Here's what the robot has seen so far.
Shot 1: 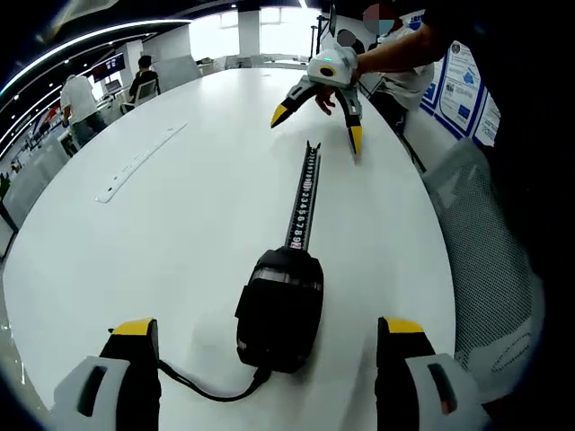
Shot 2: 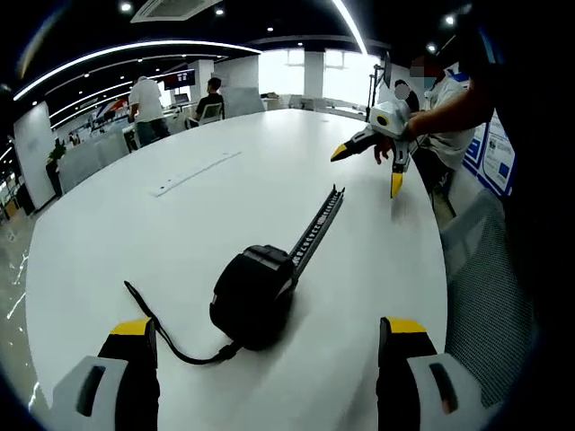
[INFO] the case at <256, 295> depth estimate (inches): 5.0
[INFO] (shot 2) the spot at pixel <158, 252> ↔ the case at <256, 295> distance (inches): 8.0
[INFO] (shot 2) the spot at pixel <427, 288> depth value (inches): 8.0
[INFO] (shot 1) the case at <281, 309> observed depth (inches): 3.7
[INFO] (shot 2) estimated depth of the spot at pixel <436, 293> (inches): 7.7
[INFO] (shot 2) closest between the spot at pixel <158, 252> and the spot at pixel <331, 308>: spot at pixel <331, 308>
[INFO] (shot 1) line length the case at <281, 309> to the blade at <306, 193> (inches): 7.5
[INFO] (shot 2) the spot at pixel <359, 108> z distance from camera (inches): 161.5
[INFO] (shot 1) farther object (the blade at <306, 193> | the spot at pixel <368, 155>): spot at pixel <368, 155>
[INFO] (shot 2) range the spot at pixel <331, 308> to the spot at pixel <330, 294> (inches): 0.7
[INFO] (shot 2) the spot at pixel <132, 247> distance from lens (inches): 9.7
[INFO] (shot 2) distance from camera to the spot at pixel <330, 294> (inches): 8.2
